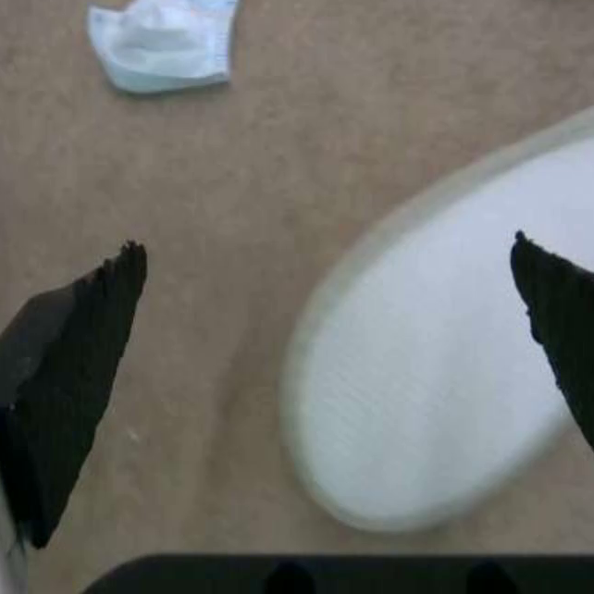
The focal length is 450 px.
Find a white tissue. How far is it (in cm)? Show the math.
Position in the image: (163, 44)
Edges: (91, 38), (233, 16)
Apparent span = sqrt((233 - 91)**2 + (38 - 16)**2) = 144 px
True span ~ 11.8 cm
Distance = focal length * true span / apparent span = 450 * 11.8 / 144 = 36.9 cm
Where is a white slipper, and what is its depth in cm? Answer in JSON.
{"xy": [422, 398], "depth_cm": 20.0}
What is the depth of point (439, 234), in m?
0.195
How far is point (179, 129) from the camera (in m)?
0.341
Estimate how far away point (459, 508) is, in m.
0.213
